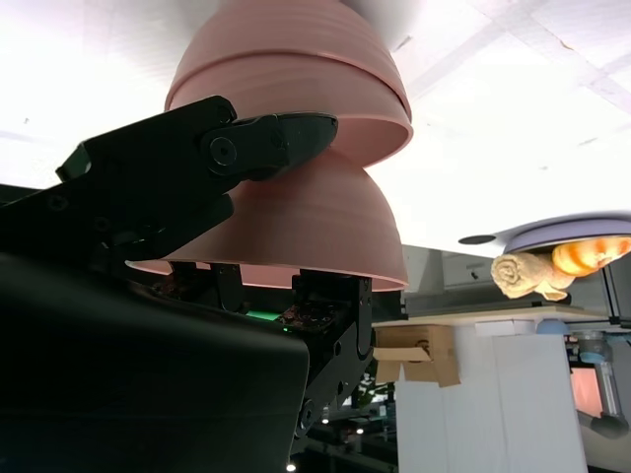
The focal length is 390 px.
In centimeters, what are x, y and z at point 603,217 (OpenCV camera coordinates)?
(37.0, -2.8, 49.7)

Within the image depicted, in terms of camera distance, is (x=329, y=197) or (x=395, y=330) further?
(x=395, y=330)

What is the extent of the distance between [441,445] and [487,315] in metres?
0.89

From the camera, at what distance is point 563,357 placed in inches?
63.52

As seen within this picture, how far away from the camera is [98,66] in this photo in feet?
0.76

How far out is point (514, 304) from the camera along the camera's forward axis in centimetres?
149.5

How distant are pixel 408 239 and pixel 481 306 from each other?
1.18 m

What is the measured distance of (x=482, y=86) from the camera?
0.816ft

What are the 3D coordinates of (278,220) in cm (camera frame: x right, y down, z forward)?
(-1.3, -0.6, 13.3)

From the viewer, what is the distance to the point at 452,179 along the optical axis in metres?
0.39

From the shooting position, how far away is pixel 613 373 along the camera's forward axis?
5.799ft

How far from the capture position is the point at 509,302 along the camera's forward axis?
1540 millimetres

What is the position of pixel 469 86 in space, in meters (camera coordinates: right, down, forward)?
(0.098, -0.099, 0.248)

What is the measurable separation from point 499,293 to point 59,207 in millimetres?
1750

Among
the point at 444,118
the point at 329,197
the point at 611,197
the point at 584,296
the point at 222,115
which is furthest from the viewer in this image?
the point at 584,296

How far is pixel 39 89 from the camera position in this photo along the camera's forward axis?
25.1 centimetres

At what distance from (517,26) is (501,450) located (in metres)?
2.05

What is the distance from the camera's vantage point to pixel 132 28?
20.4 cm

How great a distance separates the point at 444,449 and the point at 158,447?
7.574 feet

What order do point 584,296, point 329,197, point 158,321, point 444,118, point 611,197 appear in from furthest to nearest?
1. point 584,296
2. point 611,197
3. point 444,118
4. point 329,197
5. point 158,321

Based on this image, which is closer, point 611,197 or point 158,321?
point 158,321

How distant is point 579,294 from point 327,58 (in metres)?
1.78
